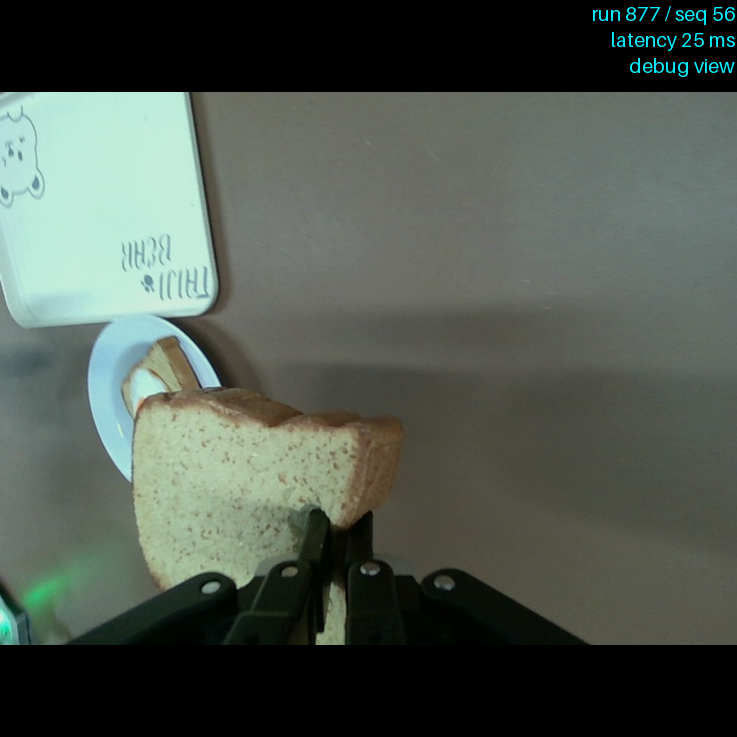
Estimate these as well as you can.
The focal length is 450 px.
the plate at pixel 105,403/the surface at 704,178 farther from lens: The plate at pixel 105,403
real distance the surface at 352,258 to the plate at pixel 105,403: 356 millimeters
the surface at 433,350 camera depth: 365 millimeters
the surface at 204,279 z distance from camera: 450 millimeters
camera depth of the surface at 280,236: 404 millimeters
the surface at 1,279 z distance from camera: 603 millimeters
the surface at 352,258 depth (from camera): 378 millimeters
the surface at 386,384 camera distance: 390 millimeters
